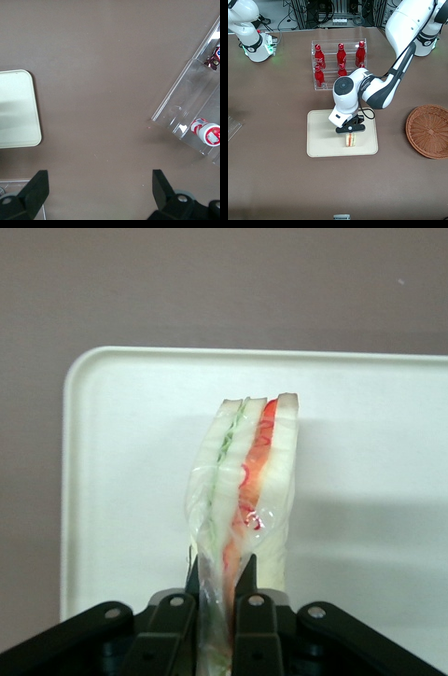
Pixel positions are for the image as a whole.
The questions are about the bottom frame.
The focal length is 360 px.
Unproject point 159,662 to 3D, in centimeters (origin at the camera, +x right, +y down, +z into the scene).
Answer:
(-1.5, 4.9, 8.5)

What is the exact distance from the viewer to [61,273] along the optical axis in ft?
0.954

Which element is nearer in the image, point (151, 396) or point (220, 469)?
point (220, 469)

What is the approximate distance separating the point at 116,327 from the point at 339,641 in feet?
0.872

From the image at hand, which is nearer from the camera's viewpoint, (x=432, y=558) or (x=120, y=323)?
(x=432, y=558)

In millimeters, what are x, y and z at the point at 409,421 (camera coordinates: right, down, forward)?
(133, -22, 249)

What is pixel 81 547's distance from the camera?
29.3cm

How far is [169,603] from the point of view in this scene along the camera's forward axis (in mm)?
117

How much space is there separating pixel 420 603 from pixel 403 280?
0.234 metres

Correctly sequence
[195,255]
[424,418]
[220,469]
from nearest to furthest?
[220,469]
[424,418]
[195,255]

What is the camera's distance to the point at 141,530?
0.284 m

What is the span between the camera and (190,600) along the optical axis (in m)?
0.118

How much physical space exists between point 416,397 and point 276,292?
12.7cm

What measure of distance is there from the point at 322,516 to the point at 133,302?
0.216 m

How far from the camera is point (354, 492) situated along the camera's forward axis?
10.12 inches

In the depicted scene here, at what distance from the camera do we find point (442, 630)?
0.250 m

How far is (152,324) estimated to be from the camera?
280mm
